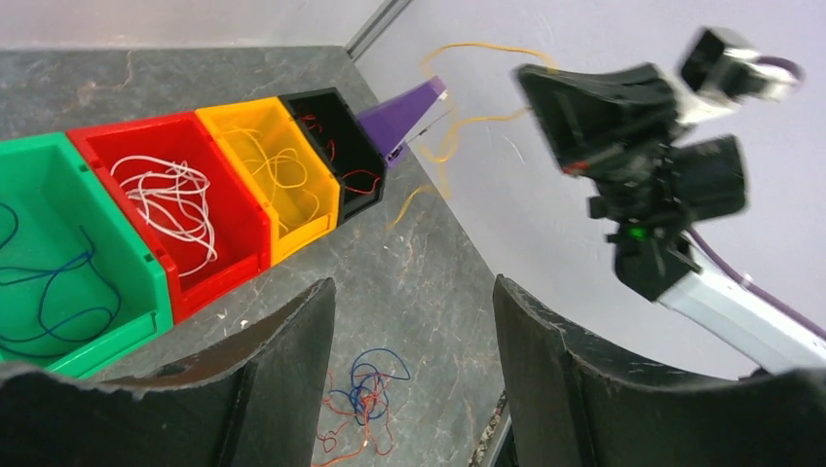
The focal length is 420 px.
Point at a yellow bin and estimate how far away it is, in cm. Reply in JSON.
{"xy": [277, 162], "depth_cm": 56.1}
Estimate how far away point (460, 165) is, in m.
0.875
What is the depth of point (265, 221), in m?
0.441
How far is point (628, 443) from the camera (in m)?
0.056
